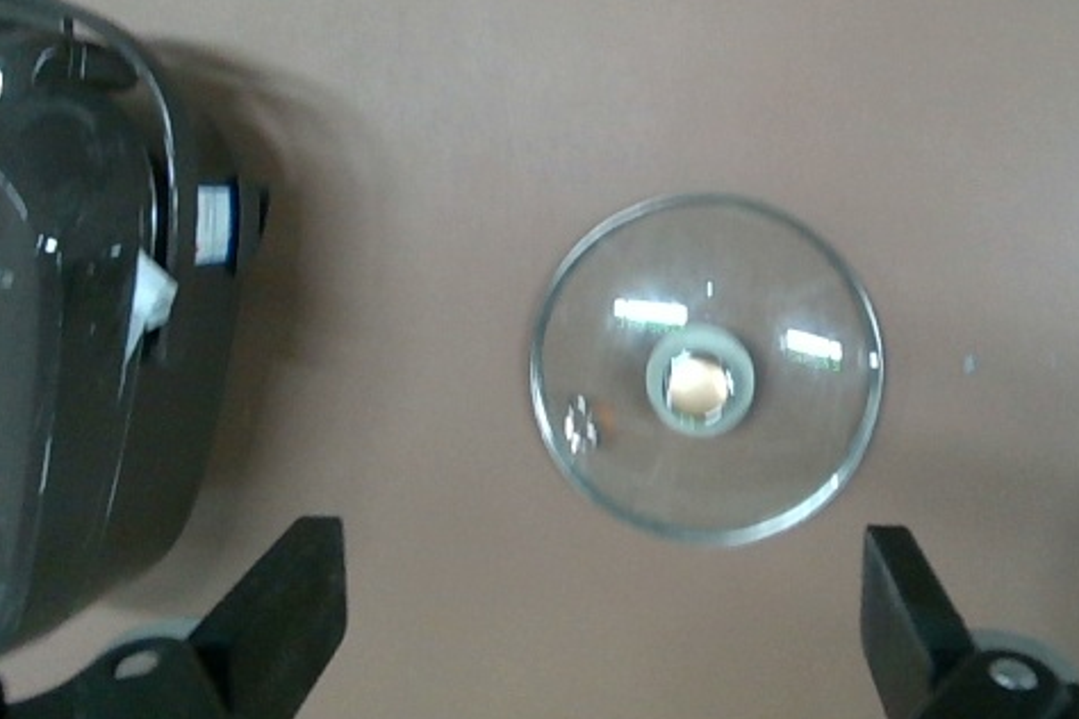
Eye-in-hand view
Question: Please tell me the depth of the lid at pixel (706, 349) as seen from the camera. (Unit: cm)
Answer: Depth: 59.4 centimeters.

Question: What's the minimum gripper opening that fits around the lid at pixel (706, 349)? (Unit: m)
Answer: Looks like 0.242 meters.

